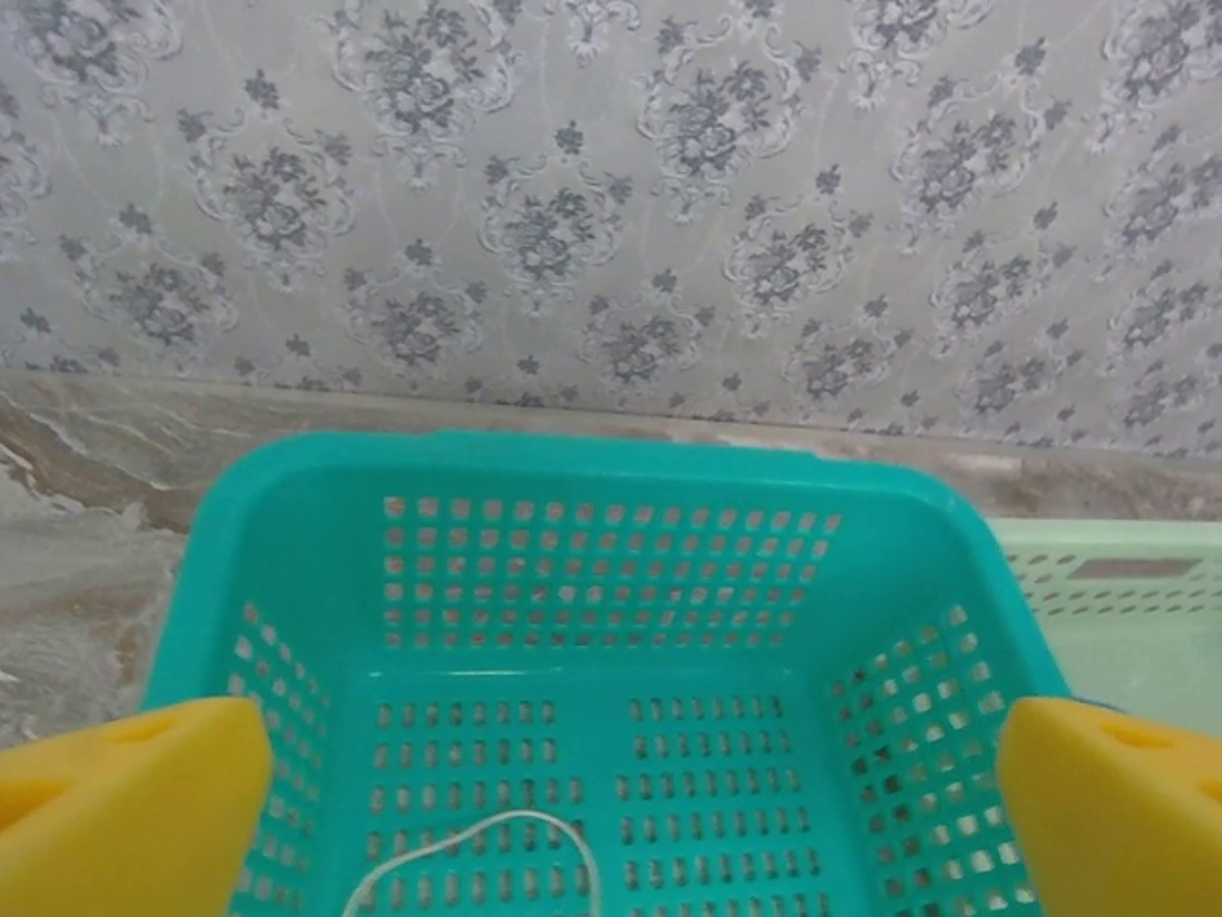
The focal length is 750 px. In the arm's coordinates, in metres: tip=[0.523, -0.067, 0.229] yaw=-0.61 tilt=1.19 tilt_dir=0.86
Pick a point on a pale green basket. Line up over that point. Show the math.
Pale green basket: at (1121, 593)
Going straight down, the gripper lands: below the image
Offset right in the image ~ 0.270 m
Offset up in the image ~ 0.150 m
Image right, in the arm's axes = (cos(yaw), sin(yaw)) = (cos(-0.61), sin(-0.61)) = (0.820, -0.573)
Image up, in the arm's axes = (-sin(yaw), cos(yaw)) = (0.573, 0.820)
Move = offset right * image right + offset up * image up = 0.270 * (0.820, -0.573) + 0.150 * (0.573, 0.820) = (0.307, -0.032) m
Target = tip + move = (0.523, -0.067) + (0.307, -0.032) = (0.830, -0.099) m
Length of the move = sqrt(0.307**2 + (-0.032)**2) = 0.309 m
Lined up already (within 0.02 m)? 0.309 >= 0.02, so no
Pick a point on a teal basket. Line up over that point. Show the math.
Teal basket: at (749, 663)
Going straight down, the gripper lands: below the image
Offset right in the image ~ 0.096 m
Offset up in the image ~ 0.114 m
Image right, in the arm's axes = (cos(yaw), sin(yaw)) = (cos(-0.61), sin(-0.61)) = (0.820, -0.573)
Image up, in the arm's axes = (-sin(yaw), cos(yaw)) = (0.573, 0.820)
Move = offset right * image right + offset up * image up = 0.096 * (0.820, -0.573) + 0.114 * (0.573, 0.820) = (0.144, 0.038) m
Target = tip + move = (0.523, -0.067) + (0.144, 0.038) = (0.667, -0.029) m
Length of the move = sqrt(0.144**2 + 0.038**2) = 0.149 m
Lined up already (within 0.02 m)? 0.149 >= 0.02, so no
